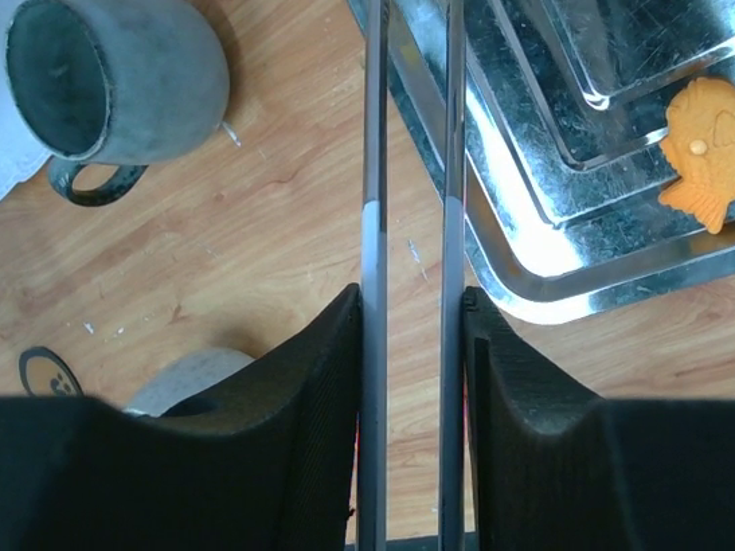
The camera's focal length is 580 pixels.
Splitting the photo down the middle, which half would be safe to throw away if the orange fish pastry is needed, right or left? Return JSON.
Answer: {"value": "left"}
If this photo were flipped vertically, which side would the orange fish pastry be on, left or right? Return JSON.
Answer: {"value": "right"}
